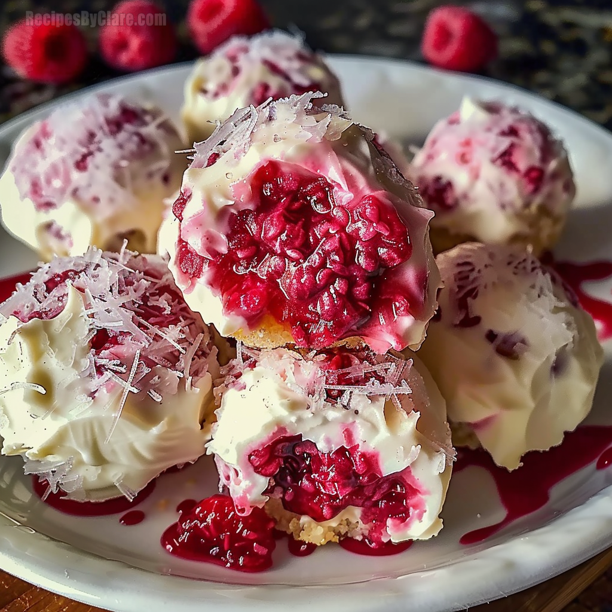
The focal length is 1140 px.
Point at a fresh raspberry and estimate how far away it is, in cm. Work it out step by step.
Position in the image: (458, 40)
Edge pixels: (425, 27), (496, 54)
Apparent size = sqrt((496 - 425)^2 + (54 - 27)^2) = 76 px
Physical size: about 2.2 cm
Distance = focal length * physical size / apparent size = 1140 * 2.2 / 76 = 33.0 cm
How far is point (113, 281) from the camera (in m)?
0.193
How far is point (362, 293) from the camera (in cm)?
16.7
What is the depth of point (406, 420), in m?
0.180
